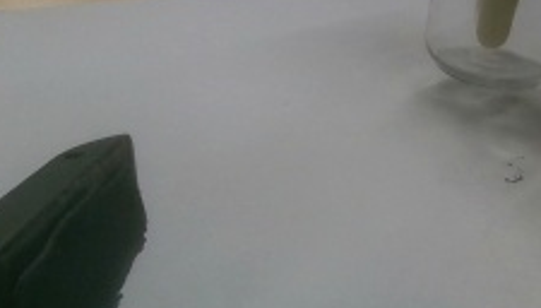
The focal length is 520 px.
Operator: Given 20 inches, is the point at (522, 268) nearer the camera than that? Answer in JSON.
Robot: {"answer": true}
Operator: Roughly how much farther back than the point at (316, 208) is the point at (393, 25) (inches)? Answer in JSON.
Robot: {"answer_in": 7.8}
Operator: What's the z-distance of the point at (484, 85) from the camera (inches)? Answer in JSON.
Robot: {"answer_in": 11.1}
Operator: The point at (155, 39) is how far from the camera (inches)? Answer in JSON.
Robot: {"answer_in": 14.1}
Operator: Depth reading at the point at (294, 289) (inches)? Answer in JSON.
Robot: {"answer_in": 7.7}
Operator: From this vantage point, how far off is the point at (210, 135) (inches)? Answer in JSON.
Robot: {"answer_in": 10.7}
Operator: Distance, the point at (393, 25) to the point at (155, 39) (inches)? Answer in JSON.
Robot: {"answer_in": 7.8}
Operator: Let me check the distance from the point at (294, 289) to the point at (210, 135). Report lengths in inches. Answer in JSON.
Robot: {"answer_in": 4.2}
